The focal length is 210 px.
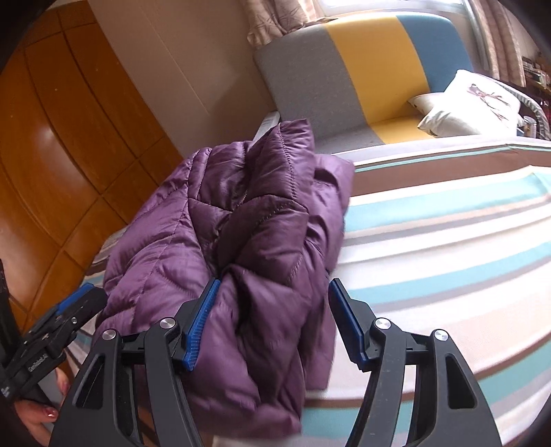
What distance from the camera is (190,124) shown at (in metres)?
1.441

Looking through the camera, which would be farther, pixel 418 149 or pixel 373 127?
pixel 373 127

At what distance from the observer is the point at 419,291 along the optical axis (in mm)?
147

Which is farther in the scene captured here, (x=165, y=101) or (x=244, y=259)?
(x=165, y=101)

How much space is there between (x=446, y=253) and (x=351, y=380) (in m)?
0.143

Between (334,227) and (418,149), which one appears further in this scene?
(418,149)

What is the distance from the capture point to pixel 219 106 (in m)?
1.306

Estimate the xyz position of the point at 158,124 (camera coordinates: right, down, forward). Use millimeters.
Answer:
(-934, -821, 1363)

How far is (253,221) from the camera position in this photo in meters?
0.137

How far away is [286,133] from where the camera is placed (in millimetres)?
183

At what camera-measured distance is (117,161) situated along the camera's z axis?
1024mm

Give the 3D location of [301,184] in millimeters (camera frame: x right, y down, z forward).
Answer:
(18, -31, 148)

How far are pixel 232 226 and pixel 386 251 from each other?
149 millimetres

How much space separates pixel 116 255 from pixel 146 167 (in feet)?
4.545

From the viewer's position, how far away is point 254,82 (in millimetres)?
1144

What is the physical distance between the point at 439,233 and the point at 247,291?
195mm

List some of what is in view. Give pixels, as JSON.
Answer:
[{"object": "white printed pillow", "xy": [472, 100]}]

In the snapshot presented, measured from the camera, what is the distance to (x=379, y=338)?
0.215ft
